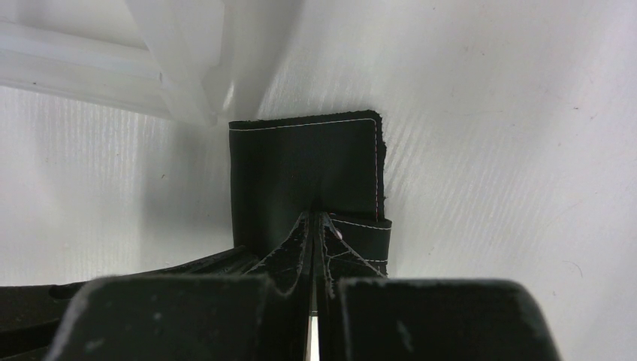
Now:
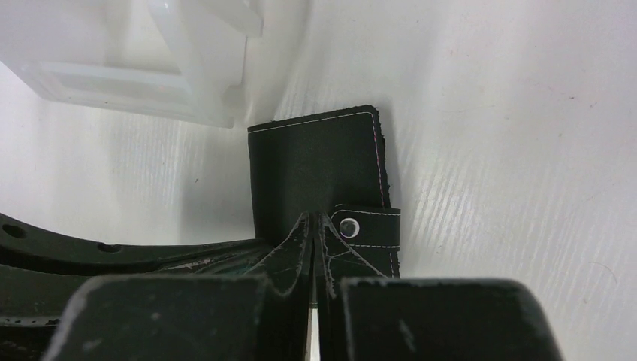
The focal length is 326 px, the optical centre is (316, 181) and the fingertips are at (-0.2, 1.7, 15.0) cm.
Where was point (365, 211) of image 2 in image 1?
[357, 223]
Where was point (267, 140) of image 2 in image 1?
[253, 141]
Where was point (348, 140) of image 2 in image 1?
[346, 148]
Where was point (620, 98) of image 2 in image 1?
[620, 112]
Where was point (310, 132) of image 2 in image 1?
[304, 137]
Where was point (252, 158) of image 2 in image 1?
[234, 159]
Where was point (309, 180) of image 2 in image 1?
[302, 188]
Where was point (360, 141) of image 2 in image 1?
[359, 149]
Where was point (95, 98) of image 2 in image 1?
[16, 77]
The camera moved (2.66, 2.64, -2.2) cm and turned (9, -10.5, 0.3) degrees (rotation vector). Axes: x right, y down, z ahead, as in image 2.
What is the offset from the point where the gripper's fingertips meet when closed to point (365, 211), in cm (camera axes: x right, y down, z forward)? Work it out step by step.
Match in image 1: (357, 223)
Lens distortion: small
Corrected for the turn = (357, 223) rotated by (-9, 10.5, -0.3) degrees = (423, 279)
Disparity in y = 279 - 211 = 68 px
Pixels from centre = 279 - 181 = 98 px
Depth = (focal length * move down - pixels from centre * move ahead) / disparity = (326 * 2.64 - 98 * (-2.2)) / 68 = (860.64 - (-215.6)) / 68 = 1076.24 / 68 = 15.8 cm
Right of the camera = (x - centre x) * depth / focal length = (365 - 316) * 15.8 / 326 = 2.4 cm
Down from the camera = (y - centre y) * depth / focal length = (211 - 181) * 15.8 / 326 = 1.5 cm
From the fingertips = (right, down, depth) - fingertips = (2.4, 1.5, 15.8) - (-0.2, 1.7, 15.0) = (2.6, -0.2, 0.8) cm
Between the fingers? maybe
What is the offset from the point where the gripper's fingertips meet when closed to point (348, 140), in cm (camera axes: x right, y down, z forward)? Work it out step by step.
Match in image 1: (346, 148)
Lens distortion: small
Corrected for the turn = (346, 148) rotated by (-9, 10.5, -0.3) degrees = (408, 199)
Disparity in x = 408 - 348 = 60 px
Pixels from centre = 408 - 316 = 92 px
Depth = (focal length * move right - pixels from centre * move ahead) / disparity = (326 * 2.66 - 92 * (-2.2)) / 60 = (867.16 - (-202.4)) / 60 = 1069.56 / 60 = 17.8 cm
Right of the camera = (x - centre x) * depth / focal length = (348 - 316) * 17.8 / 326 = 1.7 cm
Down from the camera = (y - centre y) * depth / focal length = (140 - 181) * 17.8 / 326 = -2.2 cm
From the fingertips = (right, down, depth) - fingertips = (1.7, -2.2, 17.8) - (-0.2, 1.7, 15.0) = (1.9, -3.9, 2.8) cm
Between the fingers? no
